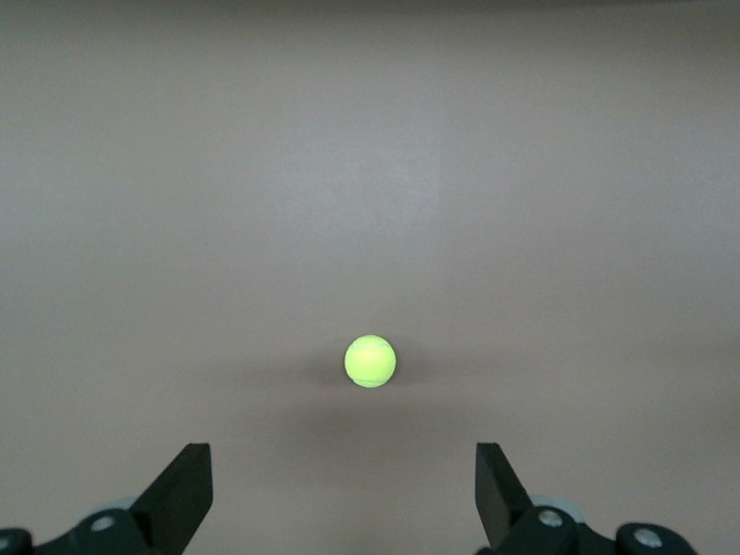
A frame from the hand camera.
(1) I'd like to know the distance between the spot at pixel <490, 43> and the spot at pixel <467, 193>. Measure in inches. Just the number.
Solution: 6.7
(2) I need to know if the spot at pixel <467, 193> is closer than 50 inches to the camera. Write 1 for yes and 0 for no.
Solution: 1
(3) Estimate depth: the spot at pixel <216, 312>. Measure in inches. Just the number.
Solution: 20.8
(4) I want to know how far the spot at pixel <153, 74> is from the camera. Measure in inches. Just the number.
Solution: 19.9
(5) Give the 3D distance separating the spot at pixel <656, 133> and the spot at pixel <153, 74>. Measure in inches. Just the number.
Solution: 22.8
